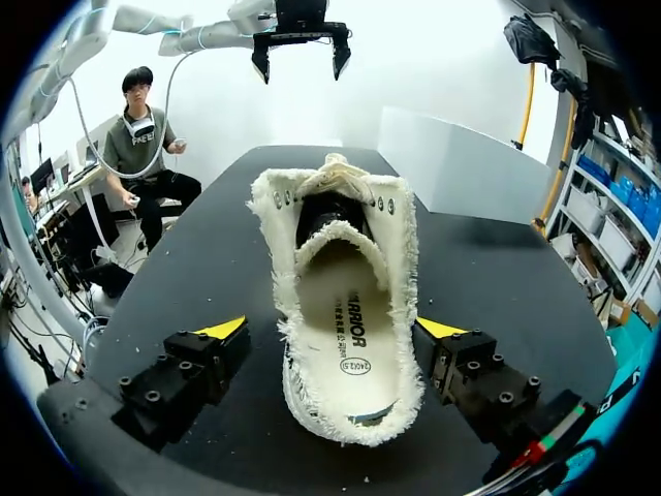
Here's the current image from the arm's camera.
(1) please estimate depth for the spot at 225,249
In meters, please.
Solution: The camera is 0.213 m from the spot at 225,249.
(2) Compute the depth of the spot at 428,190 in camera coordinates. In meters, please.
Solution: 0.313 m.
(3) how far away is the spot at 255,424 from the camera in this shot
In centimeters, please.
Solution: The camera is 9.1 cm from the spot at 255,424.
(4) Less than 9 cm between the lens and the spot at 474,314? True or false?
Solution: false
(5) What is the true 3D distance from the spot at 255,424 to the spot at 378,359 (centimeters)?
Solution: Roughly 8.5 cm in a straight line.
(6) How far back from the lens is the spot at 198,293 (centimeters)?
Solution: About 16.4 cm.
